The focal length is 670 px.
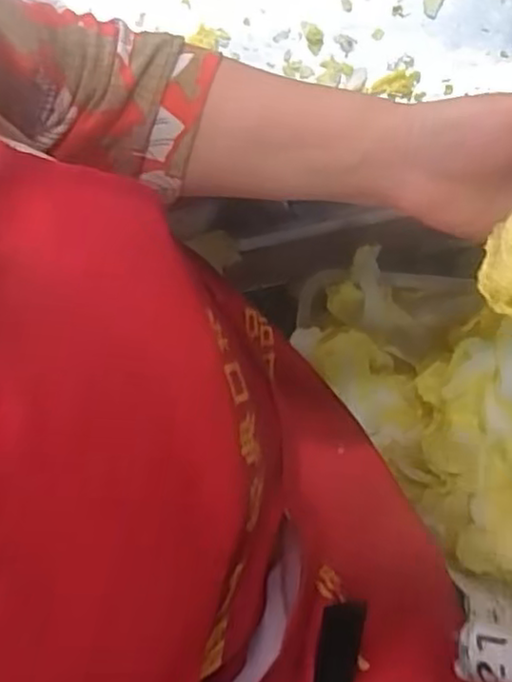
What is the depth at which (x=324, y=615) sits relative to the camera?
0.510 metres

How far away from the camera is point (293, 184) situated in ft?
1.091

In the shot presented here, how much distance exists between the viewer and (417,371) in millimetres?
943

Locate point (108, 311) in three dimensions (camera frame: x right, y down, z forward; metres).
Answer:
(-0.050, -0.014, 0.254)

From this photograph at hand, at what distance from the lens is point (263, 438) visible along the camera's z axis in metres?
0.428

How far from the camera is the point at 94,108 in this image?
321mm

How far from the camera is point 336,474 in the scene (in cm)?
64.1

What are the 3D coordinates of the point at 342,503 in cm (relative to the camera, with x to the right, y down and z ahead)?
(8.0, 12.9, 61.6)

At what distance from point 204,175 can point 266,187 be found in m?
0.032

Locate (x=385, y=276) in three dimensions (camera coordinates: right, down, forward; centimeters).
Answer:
(19.4, -10.0, 97.2)

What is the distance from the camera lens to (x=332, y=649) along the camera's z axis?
0.490 m

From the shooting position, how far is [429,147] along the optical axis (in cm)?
30.1

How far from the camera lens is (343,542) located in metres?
0.585
